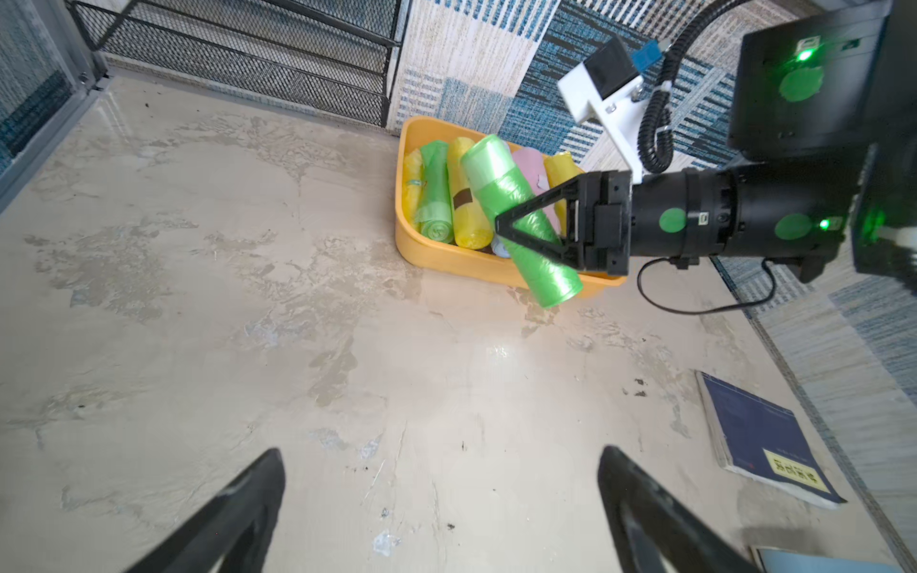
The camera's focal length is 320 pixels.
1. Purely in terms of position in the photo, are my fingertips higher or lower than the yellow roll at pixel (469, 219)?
Lower.
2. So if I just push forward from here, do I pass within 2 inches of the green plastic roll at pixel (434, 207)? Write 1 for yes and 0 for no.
1
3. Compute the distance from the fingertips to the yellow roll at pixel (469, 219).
11.2 inches.
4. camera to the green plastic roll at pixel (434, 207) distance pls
15.1 inches.
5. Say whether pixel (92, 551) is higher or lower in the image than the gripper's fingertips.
Lower.
